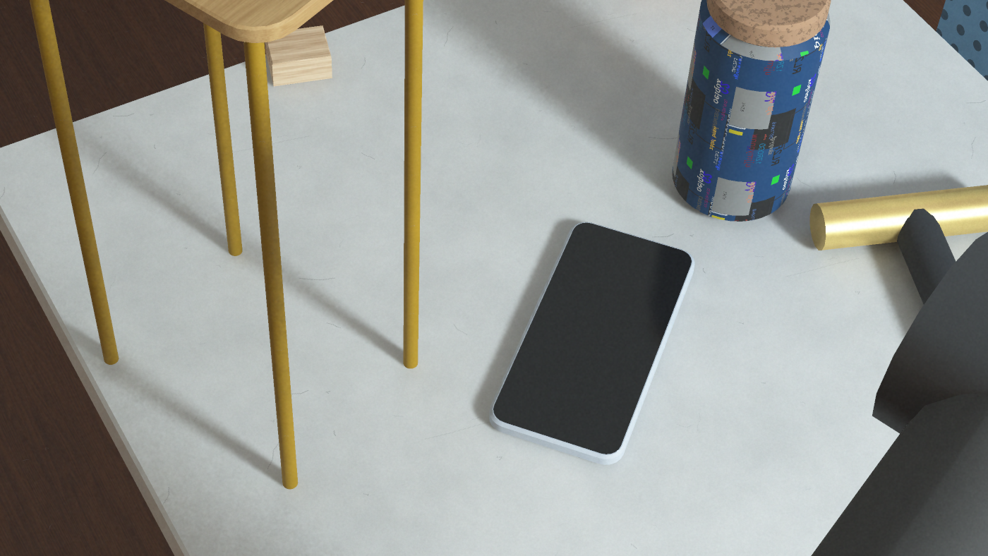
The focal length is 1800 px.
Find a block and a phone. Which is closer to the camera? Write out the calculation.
Block: pixel (299, 57), depth ≈ 107.1 cm
Phone: pixel (593, 343), depth ≈ 95.5 cm
Depths: 95.5 < 107.1
Closer: phone
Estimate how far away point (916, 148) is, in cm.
106.9
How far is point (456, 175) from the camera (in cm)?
104.0
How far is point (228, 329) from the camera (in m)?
0.961
